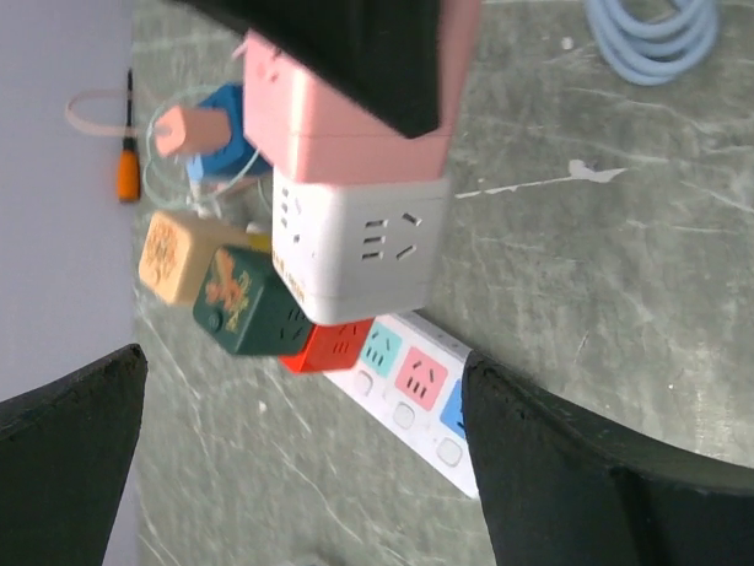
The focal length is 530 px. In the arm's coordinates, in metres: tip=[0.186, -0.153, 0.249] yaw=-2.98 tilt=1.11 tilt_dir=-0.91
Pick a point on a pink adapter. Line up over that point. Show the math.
Pink adapter: pixel (324, 141)
Where the gripper would land: (587, 336)
Error right in the picture ≈ -0.004 m
Error up in the picture ≈ 0.065 m
Picture right, in the arm's axes = (cos(yaw), sin(yaw)) = (cos(-2.98), sin(-2.98)) = (-0.987, -0.161)
Picture up, in the arm's axes = (-sin(yaw), cos(yaw)) = (0.161, -0.987)
Move = error right × picture right + error up × picture up = -0.004 × (-0.987, -0.161) + 0.065 × (0.161, -0.987) = (0.014, -0.064) m
New position = tip + move = (0.186, -0.153) + (0.014, -0.064) = (0.200, -0.217) m
Distance to move = √(0.014² + (-0.064)²) = 0.066 m
Lined up before moving (within 0.02 m)? 0.066 ≥ 0.02, so no
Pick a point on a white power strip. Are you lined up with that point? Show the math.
White power strip: pixel (400, 381)
Where the gripper would land: (587, 336)
Error right in the picture ≈ -0.116 m
Error up in the picture ≈ -0.037 m
Picture right, in the arm's axes = (cos(yaw), sin(yaw)) = (cos(-2.98), sin(-2.98)) = (-0.987, -0.161)
Picture up, in the arm's axes = (-sin(yaw), cos(yaw)) = (0.161, -0.987)
Move = error right × picture right + error up × picture up = -0.116 × (-0.987, -0.161) + (-0.037) × (0.161, -0.987) = (0.109, 0.055) m
New position = tip + move = (0.186, -0.153) + (0.109, 0.055) = (0.295, -0.098) m
Distance to move = √(0.109² + 0.055²) = 0.122 m
Lined up (within 0.02 m)? 0.122 ≥ 0.02, so no
